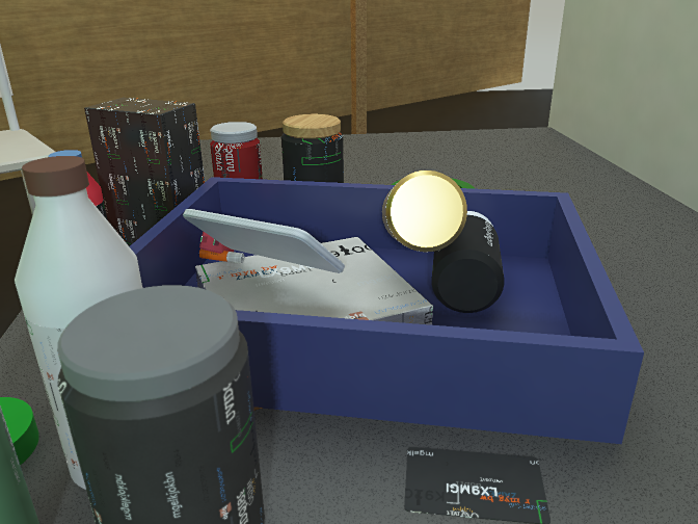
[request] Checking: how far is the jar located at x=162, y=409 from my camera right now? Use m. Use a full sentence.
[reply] Measured from the camera, the jar located at x=162, y=409 is 0.259 m away.
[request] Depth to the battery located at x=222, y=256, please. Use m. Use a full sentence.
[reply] Relative to the camera, the battery located at x=222, y=256 sits at a depth of 0.597 m.
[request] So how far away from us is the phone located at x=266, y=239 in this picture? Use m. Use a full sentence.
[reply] From the viewpoint of this photo, the phone located at x=266, y=239 is 0.503 m away.
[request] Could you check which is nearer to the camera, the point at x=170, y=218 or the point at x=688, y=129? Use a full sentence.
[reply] When the point at x=170, y=218 and the point at x=688, y=129 are compared by distance to the camera, the closer is the point at x=170, y=218.
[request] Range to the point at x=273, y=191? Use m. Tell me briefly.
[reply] The point at x=273, y=191 is at a depth of 0.683 m.
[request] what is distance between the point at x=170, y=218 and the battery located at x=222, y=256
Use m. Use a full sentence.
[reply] Between the point at x=170, y=218 and the battery located at x=222, y=256, the distance is 0.061 m.
